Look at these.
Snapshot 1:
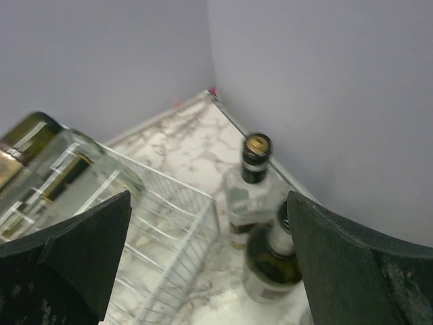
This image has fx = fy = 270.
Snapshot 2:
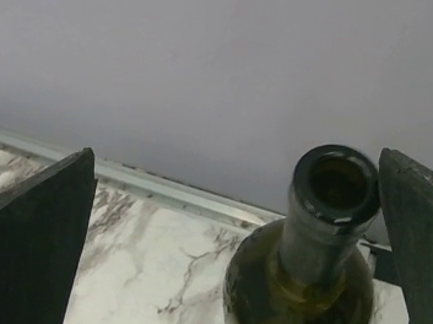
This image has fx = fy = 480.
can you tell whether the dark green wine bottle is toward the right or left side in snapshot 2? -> right
